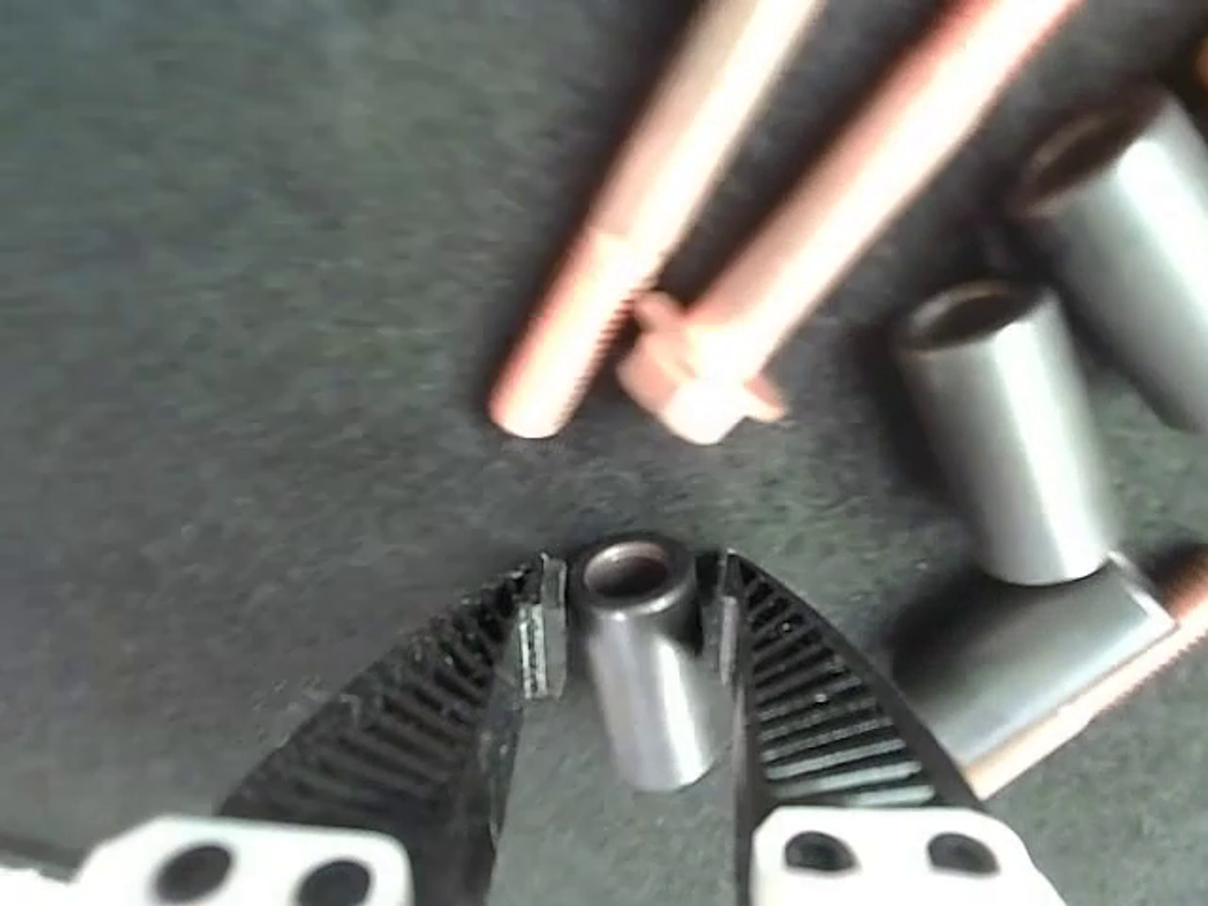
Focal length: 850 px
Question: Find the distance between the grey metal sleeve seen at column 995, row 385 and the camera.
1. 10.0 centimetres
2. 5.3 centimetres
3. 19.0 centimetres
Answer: 1.

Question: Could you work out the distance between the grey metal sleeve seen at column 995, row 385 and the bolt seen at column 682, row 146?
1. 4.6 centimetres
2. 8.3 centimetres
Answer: 1.

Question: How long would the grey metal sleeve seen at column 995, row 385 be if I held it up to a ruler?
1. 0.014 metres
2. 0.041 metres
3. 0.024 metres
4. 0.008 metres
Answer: 2.

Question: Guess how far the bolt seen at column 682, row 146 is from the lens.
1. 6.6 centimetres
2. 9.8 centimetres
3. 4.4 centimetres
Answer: 2.

